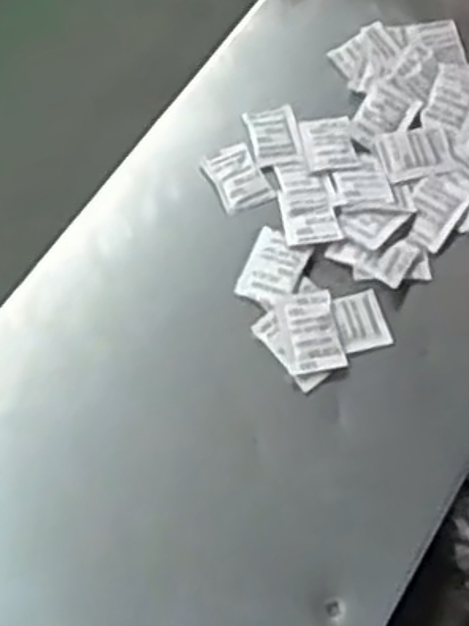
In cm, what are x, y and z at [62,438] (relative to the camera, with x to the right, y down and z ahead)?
(-8.3, 6.0, 47.1)

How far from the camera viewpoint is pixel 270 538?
0.462 m

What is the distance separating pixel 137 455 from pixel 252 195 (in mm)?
155

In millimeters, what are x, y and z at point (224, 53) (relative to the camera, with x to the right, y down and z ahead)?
(-6, -161, 581)

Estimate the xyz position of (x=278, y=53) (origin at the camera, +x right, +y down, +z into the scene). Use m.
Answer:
(0.027, -0.159, 0.577)

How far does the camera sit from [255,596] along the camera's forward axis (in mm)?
455

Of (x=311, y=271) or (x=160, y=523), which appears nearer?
(x=160, y=523)

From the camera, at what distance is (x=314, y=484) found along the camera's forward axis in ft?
1.548

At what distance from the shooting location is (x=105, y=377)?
0.483 m

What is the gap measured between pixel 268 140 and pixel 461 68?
0.403 feet

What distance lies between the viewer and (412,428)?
485 millimetres

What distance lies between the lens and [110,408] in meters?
0.477

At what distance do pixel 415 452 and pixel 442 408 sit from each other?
0.089 feet

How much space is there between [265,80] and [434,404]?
0.701 feet

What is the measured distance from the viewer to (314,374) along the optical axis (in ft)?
1.612

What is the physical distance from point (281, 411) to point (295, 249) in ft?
0.286

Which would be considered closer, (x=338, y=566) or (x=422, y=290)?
(x=338, y=566)

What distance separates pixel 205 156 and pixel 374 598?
24.3 centimetres

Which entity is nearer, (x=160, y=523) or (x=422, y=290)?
(x=160, y=523)

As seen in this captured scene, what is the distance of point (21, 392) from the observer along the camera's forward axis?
477 millimetres

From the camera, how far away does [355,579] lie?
1.507ft
